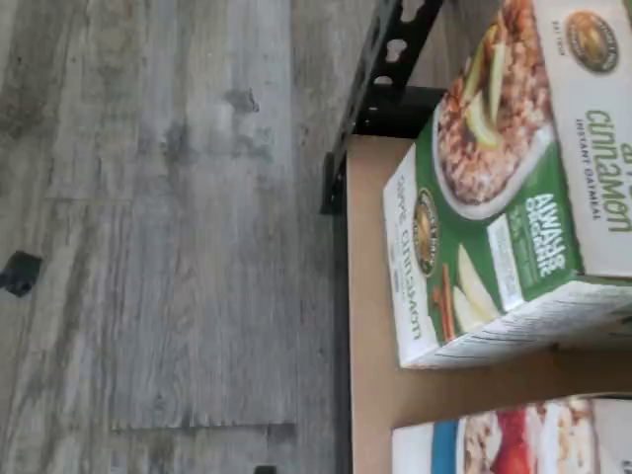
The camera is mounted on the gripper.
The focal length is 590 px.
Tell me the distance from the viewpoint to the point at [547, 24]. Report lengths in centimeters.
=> Its depth is about 23.2 centimeters.
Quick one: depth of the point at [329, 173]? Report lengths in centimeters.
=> 47.1 centimeters from the camera.
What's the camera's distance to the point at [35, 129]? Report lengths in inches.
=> The camera is 19.6 inches from the point at [35, 129].
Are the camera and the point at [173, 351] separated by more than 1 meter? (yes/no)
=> no
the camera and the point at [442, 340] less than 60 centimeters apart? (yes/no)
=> yes
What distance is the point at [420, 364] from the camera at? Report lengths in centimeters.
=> Estimated at 36.3 centimeters.
